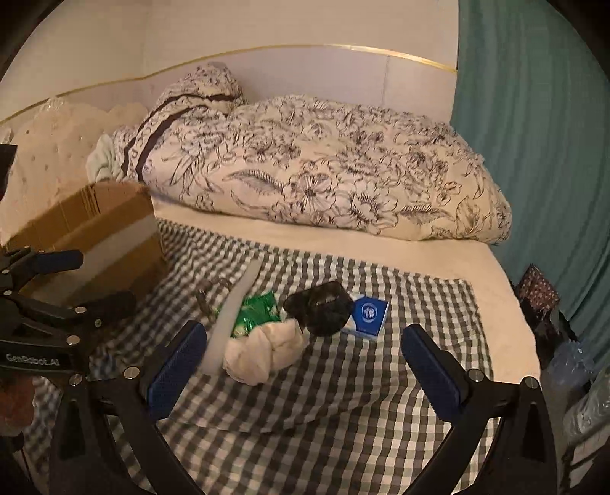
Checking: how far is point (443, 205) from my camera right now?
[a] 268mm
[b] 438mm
[b] 438mm
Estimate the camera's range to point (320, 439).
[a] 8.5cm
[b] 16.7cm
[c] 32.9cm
[b] 16.7cm
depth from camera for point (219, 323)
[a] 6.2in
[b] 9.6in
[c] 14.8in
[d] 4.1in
[b] 9.6in
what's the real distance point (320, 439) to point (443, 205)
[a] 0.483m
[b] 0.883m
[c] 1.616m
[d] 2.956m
[a] 0.483m
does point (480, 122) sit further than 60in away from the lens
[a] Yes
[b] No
[b] No
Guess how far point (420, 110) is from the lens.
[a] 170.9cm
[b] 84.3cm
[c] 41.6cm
[b] 84.3cm
